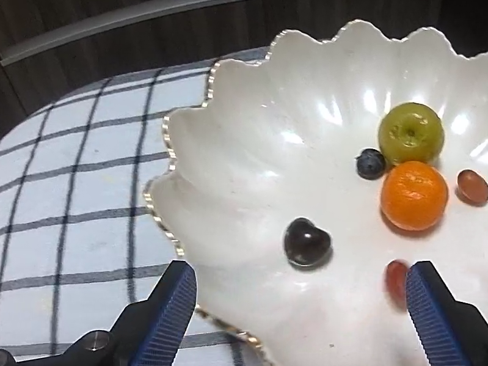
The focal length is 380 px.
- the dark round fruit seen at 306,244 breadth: 0.029 meters
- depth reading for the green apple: 0.243 meters
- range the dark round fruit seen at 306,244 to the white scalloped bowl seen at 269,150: 0.094 meters
